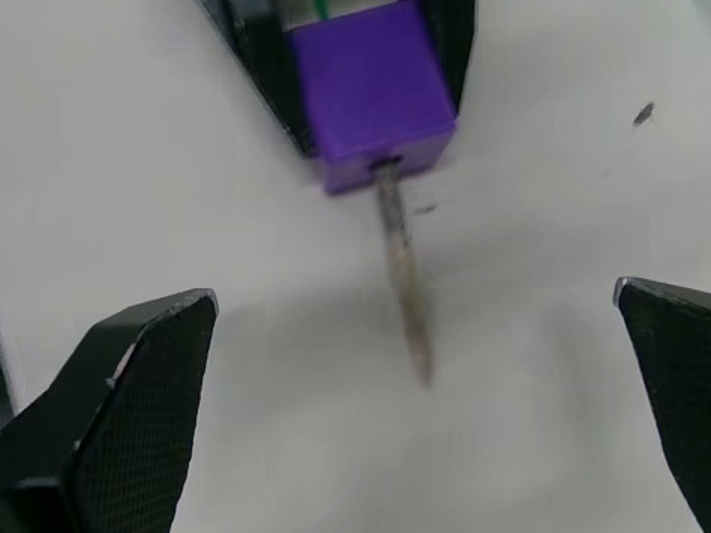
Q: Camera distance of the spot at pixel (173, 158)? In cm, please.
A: around 13.6 centimetres
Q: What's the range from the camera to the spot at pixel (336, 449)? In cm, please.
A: around 12.5 centimetres
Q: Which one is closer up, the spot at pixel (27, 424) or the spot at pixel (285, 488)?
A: the spot at pixel (27, 424)
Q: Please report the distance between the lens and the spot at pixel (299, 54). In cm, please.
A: around 11.4 centimetres
